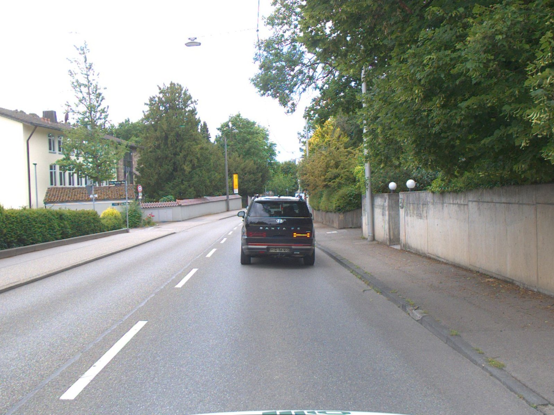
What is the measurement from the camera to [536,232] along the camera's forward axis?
27.8 feet

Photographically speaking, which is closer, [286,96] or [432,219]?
[432,219]

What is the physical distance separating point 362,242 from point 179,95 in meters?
44.1

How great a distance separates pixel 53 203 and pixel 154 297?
1414 inches

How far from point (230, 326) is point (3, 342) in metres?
2.75

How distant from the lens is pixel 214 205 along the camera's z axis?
65.3 m

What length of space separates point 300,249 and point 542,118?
8.72 metres

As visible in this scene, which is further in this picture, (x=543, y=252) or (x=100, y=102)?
(x=100, y=102)

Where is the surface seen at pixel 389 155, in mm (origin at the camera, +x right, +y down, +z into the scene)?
(2028, -899, 10040)

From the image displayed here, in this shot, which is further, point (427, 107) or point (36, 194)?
point (36, 194)

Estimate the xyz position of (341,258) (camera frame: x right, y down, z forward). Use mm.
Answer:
(1831, 1386, 15778)

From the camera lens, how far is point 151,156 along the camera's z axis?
197 feet

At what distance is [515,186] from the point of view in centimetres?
826

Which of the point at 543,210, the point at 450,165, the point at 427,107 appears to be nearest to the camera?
the point at 427,107

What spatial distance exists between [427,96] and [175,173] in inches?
2189

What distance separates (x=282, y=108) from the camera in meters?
26.0

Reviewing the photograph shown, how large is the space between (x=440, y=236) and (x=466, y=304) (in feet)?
16.1

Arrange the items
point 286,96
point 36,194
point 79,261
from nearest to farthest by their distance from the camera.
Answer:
point 79,261
point 286,96
point 36,194

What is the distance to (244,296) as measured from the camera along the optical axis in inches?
386

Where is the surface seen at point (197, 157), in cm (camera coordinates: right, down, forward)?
(-819, -498, 5795)

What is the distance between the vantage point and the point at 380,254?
53.7ft

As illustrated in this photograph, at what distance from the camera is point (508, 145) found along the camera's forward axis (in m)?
6.26

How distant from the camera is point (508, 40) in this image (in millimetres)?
5377
